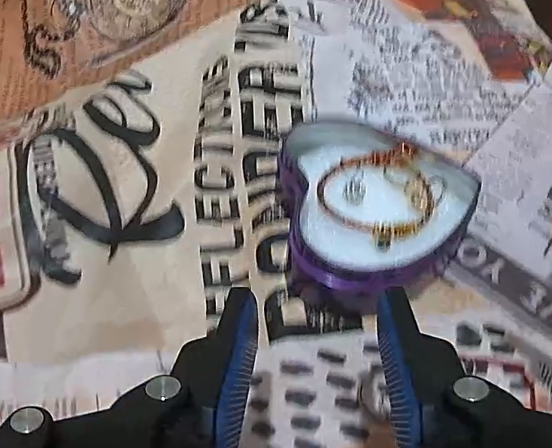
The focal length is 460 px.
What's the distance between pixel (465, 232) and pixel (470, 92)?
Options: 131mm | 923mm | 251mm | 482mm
131mm
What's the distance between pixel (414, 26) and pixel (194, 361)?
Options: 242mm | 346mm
346mm
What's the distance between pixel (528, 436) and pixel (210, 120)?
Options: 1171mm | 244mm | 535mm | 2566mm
244mm
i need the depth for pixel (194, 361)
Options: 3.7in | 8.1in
3.7in
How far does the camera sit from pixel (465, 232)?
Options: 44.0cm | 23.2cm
23.2cm
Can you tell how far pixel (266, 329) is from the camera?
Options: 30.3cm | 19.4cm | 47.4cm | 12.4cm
19.4cm
